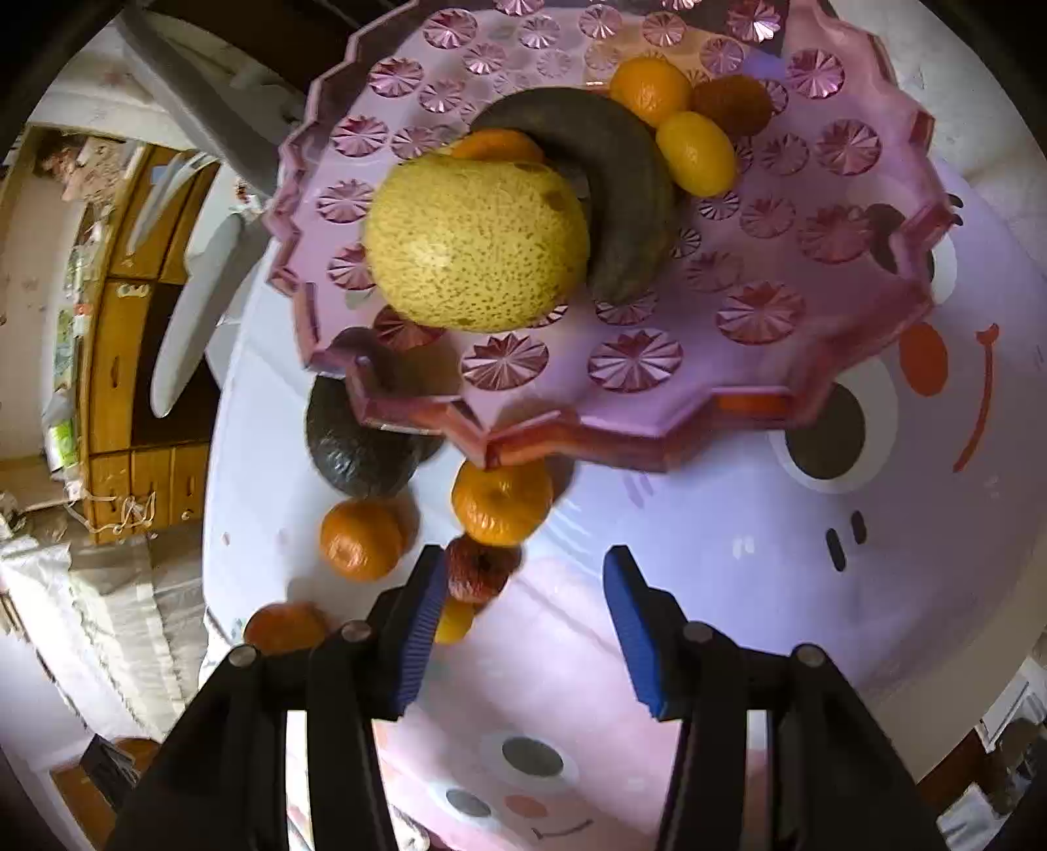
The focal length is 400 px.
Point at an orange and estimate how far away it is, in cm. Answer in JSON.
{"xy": [499, 506], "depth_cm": 15.0}
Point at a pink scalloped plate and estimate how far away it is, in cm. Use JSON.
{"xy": [776, 290], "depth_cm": 9.2}
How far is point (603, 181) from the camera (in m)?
0.115
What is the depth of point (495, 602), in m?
0.194
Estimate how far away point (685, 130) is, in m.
0.103
